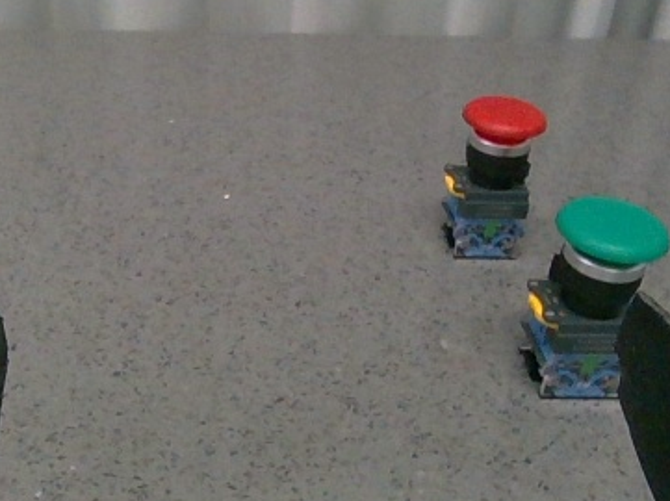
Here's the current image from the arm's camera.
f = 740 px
- How far is the fingertip position from the green-capped button at column 589, row 294?
- Roughly 0.211m
